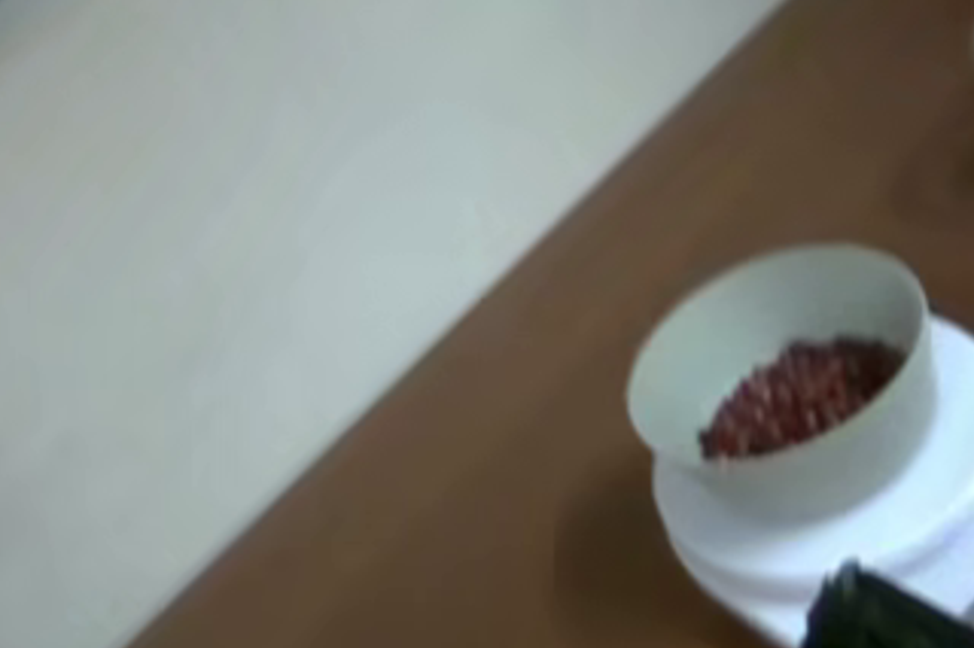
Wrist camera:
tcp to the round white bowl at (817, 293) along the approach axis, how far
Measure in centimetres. 29.5cm more.
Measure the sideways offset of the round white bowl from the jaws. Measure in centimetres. Roughly 19.1cm to the right for the round white bowl.
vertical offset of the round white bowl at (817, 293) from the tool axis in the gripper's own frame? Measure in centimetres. The up/down move of the end effector in its own frame that lines it up with the round white bowl at (817, 293) is 12.1cm down.
